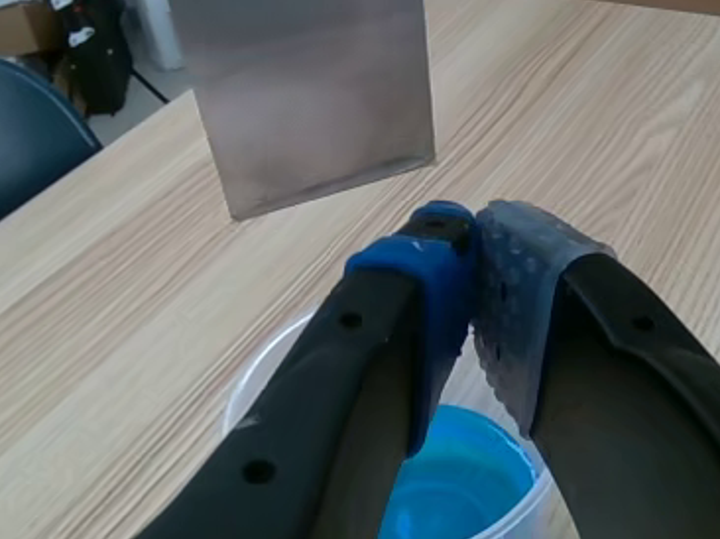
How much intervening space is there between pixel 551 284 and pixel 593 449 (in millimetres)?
21

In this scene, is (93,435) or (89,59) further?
(89,59)

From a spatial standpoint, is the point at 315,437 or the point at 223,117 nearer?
the point at 315,437

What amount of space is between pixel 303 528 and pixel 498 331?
0.207ft

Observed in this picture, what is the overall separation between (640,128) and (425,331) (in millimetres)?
364

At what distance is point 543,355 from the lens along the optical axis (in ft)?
0.34

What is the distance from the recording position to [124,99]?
215.6 cm

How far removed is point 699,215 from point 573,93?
0.13 metres

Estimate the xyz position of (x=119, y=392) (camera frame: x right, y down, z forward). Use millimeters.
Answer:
(-105, 54, 346)

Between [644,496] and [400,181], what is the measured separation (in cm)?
35.2

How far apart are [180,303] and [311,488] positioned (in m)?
0.33

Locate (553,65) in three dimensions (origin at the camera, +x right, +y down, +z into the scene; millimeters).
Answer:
(125, -132, 490)

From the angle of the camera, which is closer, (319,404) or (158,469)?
(319,404)

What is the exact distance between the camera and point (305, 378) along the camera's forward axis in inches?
3.19

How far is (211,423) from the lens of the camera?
0.32 m

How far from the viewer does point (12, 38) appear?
1989 mm

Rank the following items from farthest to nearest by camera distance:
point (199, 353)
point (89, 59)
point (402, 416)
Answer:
point (89, 59), point (199, 353), point (402, 416)

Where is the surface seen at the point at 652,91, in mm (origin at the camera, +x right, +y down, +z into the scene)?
(174, -106, 449)

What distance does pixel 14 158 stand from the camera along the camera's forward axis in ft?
1.67

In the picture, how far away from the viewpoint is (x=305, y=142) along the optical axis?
5.37 inches

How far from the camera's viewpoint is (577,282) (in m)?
0.10

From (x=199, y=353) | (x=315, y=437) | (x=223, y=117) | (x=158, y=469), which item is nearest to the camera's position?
(x=315, y=437)

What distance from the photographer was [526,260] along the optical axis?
0.355ft
